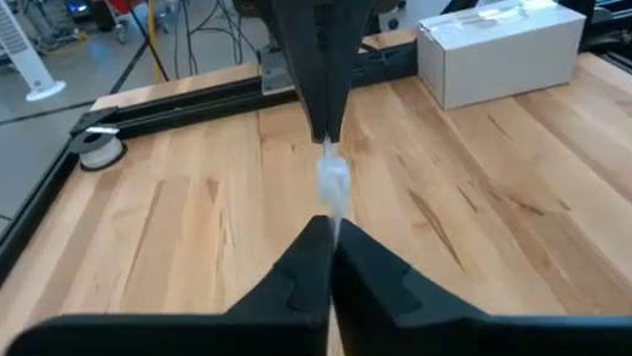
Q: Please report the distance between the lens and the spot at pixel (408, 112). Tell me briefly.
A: 497 millimetres.
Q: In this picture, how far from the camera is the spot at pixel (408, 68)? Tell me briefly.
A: Depth: 559 millimetres.
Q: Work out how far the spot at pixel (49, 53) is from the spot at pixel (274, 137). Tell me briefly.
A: 4415 millimetres
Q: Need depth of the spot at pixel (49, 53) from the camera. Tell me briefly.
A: 3806 millimetres.
